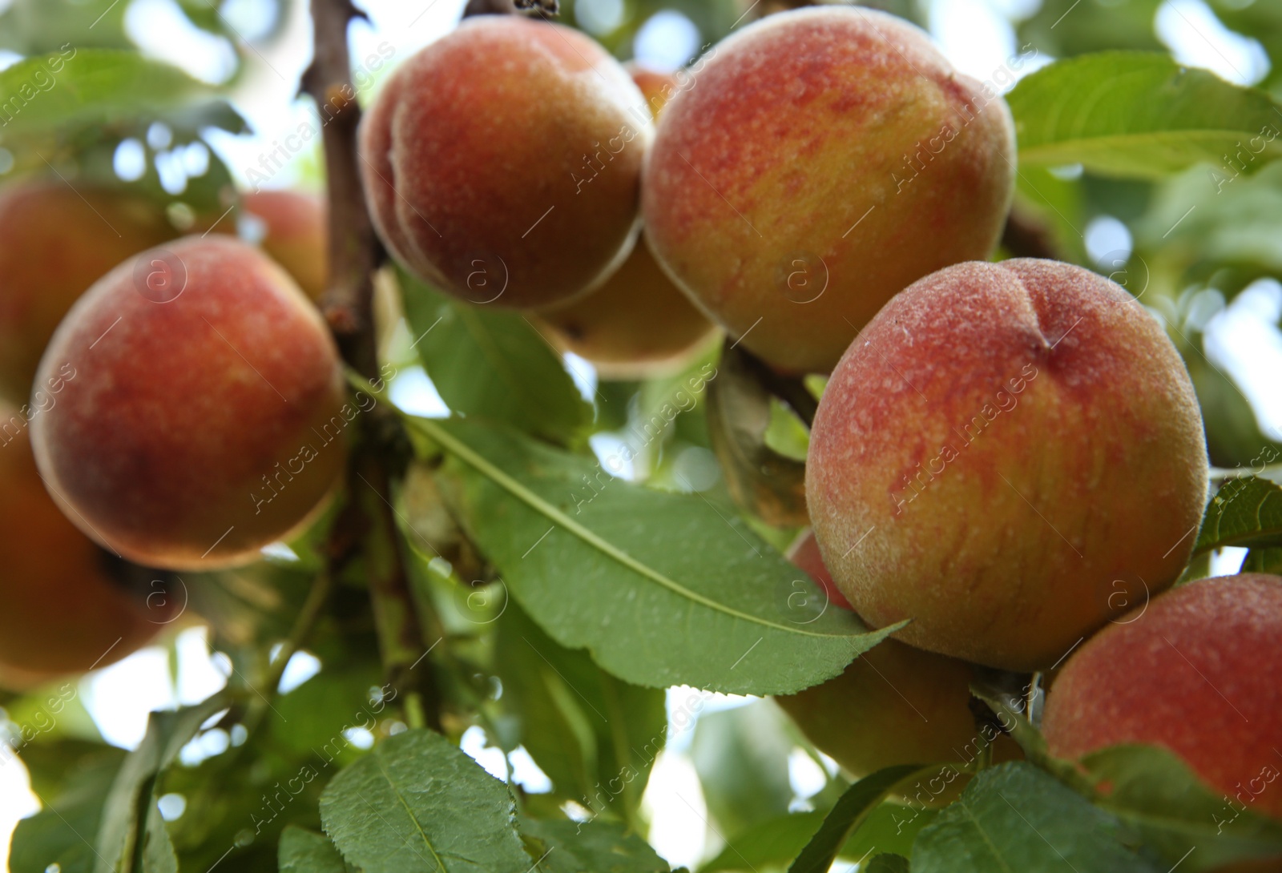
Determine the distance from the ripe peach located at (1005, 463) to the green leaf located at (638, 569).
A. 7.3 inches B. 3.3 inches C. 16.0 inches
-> B
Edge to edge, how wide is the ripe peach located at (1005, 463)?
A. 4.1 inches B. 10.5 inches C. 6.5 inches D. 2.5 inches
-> D
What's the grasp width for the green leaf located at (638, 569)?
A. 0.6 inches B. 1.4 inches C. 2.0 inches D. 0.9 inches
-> B
